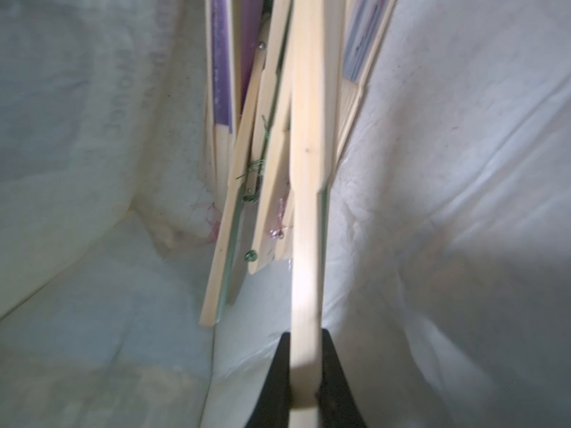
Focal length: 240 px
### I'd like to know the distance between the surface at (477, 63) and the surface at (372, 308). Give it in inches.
Roughly 3.9 inches.

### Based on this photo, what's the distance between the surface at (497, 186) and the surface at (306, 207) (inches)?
Estimated: 2.5 inches.

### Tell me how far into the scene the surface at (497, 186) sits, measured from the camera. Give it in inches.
Around 3.0 inches.

